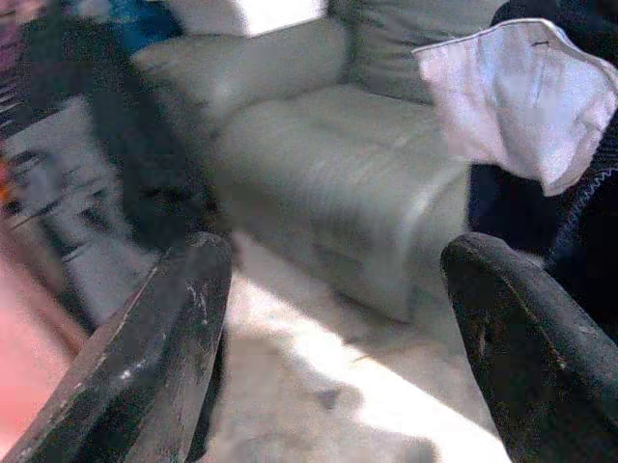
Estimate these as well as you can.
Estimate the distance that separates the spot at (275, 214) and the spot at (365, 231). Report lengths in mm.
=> 242 mm
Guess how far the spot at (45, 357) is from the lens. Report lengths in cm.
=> 57.0 cm
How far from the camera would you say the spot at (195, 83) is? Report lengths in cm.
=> 89.6 cm
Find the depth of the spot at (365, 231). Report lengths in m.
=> 0.731 m
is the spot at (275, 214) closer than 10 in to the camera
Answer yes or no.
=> no
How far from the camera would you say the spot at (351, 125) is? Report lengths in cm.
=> 91.5 cm
